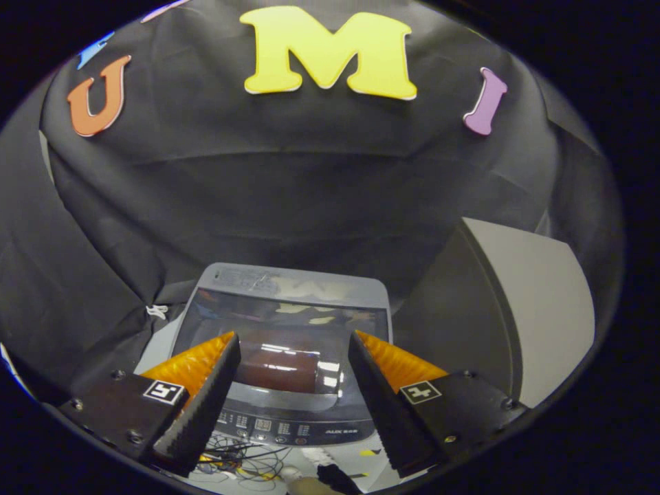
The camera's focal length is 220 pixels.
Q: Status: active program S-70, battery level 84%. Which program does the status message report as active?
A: Program S-70.
Q: need distance the cloth wall at column 292, row 192 to the point at column 139, row 124
A: 19.7 inches
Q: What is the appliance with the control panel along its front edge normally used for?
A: It is normally used for washing clothes.
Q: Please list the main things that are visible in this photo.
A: Washing machine, gripper fingers, letters, dark fabric, cables, grey panel.
Q: What distance is the cloth wall at column 292, row 192 from the camera at?
A: 22.4 inches
Q: Estimate the distance from the camera to the point at column 139, row 124.
A: 12.2 inches
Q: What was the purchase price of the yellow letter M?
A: The photo cannot tell its price.
